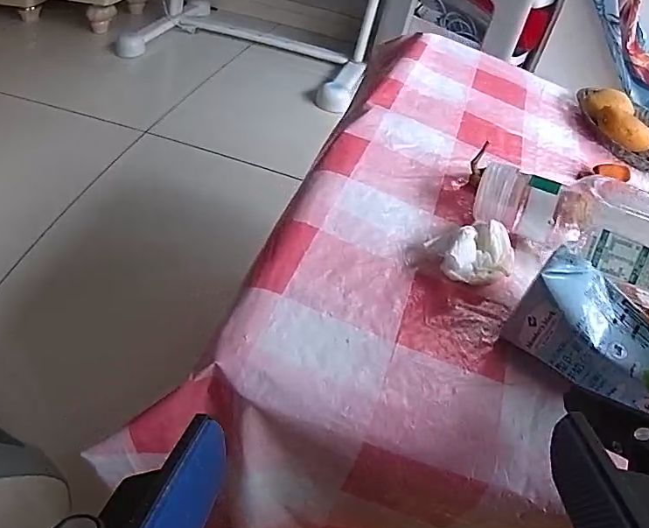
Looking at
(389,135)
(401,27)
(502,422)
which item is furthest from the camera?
(401,27)

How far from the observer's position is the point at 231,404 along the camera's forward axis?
218 millimetres

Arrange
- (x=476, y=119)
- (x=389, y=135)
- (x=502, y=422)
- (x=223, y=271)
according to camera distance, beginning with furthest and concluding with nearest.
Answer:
1. (x=223, y=271)
2. (x=476, y=119)
3. (x=389, y=135)
4. (x=502, y=422)

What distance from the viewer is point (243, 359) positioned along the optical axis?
0.716 ft

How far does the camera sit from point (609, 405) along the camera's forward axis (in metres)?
0.176

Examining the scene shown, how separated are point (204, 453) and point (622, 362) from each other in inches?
7.43

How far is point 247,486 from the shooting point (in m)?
0.245

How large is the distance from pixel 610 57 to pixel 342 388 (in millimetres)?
1278

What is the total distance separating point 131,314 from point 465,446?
0.621 meters

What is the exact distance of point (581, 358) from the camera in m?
0.220

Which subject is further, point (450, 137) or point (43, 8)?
point (43, 8)

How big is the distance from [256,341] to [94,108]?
1.056 m

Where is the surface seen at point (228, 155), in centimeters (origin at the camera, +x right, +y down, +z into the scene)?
(-19.2, -21.4, 104.4)

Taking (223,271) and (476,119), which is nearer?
(476,119)

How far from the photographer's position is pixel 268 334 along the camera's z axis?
0.752 ft

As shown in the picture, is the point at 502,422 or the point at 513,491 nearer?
the point at 513,491

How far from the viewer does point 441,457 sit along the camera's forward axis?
203 millimetres

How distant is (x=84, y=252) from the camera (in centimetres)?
79.5

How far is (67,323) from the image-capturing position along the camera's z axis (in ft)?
2.294

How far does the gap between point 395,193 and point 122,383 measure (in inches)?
19.28

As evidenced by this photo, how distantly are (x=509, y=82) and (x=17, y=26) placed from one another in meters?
1.505

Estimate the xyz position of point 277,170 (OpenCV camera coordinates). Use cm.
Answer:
(-9.2, -18.1, 103.6)

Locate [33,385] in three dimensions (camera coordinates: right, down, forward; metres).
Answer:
(-0.385, 0.153, 0.621)
